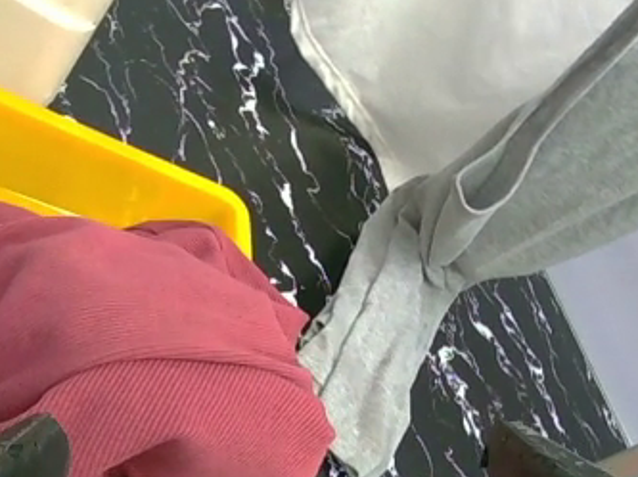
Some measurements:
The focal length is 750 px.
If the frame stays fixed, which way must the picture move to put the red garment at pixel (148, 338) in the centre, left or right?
right
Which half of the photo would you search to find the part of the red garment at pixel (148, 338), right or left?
left
